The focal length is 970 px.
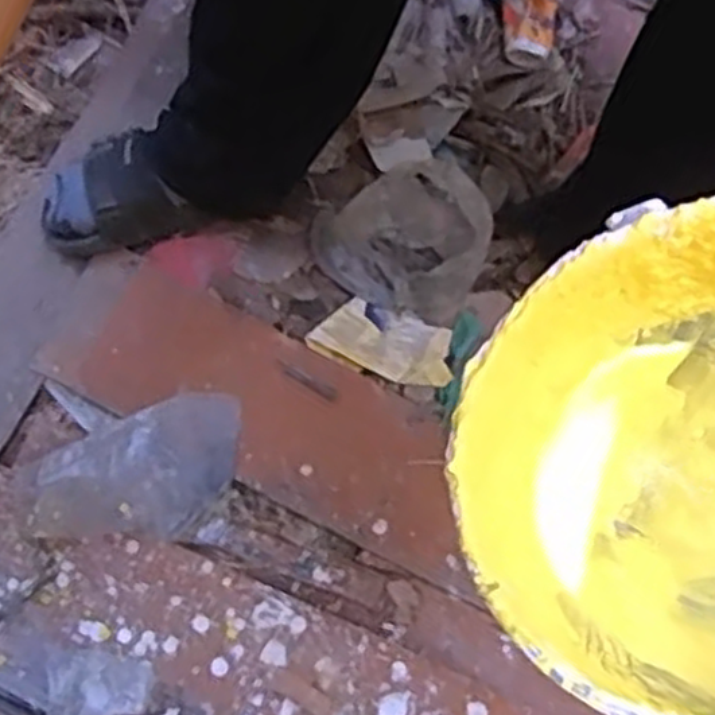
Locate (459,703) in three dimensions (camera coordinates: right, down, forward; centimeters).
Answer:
(9.1, 30.9, 86.0)

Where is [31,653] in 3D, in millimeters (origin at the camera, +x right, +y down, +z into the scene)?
(-305, 278, 913)

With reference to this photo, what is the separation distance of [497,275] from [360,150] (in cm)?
19.9

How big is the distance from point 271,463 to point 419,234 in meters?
0.275

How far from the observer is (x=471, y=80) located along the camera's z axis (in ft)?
3.559

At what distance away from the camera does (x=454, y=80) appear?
1.084 meters

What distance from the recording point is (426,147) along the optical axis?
103.9 centimetres

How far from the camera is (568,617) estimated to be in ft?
1.240

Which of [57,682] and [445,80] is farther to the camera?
[445,80]

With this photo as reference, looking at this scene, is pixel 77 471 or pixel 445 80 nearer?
pixel 77 471

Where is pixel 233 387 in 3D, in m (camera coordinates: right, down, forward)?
(-0.124, 0.030, 0.974)

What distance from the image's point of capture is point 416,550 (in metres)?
0.931

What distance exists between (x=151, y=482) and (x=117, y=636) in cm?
14.6

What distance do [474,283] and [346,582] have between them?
32.4cm

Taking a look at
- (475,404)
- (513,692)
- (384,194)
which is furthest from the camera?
(384,194)

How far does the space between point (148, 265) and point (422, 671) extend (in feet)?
1.579

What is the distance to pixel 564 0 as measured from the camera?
1.130 meters

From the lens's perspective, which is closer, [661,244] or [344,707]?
[661,244]

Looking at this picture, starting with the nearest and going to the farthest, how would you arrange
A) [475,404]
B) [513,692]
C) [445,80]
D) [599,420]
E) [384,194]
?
1. [475,404]
2. [599,420]
3. [513,692]
4. [384,194]
5. [445,80]

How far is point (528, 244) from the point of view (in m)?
1.031

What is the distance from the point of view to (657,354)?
411 mm

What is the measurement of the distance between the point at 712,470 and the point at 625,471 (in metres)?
0.034

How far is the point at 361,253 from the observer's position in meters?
0.979
